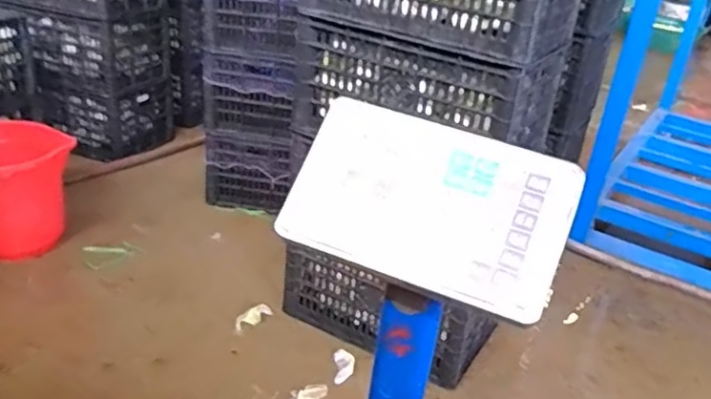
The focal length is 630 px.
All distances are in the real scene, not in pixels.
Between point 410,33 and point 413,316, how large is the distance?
61.0 centimetres

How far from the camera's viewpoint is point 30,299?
1.505 metres

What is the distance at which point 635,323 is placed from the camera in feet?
4.964

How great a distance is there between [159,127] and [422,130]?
1956mm

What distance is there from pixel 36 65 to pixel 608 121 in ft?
5.804

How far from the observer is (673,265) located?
1.742m

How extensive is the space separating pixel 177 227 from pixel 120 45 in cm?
71.1

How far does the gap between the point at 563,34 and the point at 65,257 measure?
129.8cm

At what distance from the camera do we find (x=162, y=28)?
2.381 meters

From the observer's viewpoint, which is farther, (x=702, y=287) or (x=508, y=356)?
(x=702, y=287)

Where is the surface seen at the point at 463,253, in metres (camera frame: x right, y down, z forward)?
(0.090, 0.045, 0.517)

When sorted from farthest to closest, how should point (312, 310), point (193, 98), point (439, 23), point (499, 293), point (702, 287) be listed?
point (193, 98)
point (702, 287)
point (312, 310)
point (439, 23)
point (499, 293)

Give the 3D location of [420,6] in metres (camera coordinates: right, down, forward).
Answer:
(0.109, -0.320, 1.043)

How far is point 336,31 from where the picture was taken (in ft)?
3.749

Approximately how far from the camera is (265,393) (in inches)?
47.90

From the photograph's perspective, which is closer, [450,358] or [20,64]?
[450,358]

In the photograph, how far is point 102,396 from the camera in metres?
1.216

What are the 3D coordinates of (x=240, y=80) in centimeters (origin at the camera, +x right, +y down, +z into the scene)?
(-31.2, -32.3, 174.4)

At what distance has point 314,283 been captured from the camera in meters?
1.402

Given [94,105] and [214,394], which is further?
[94,105]

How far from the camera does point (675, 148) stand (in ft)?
7.686

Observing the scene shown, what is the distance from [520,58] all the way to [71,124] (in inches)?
67.85

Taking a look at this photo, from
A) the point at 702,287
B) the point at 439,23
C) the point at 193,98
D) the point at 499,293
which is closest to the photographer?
the point at 499,293
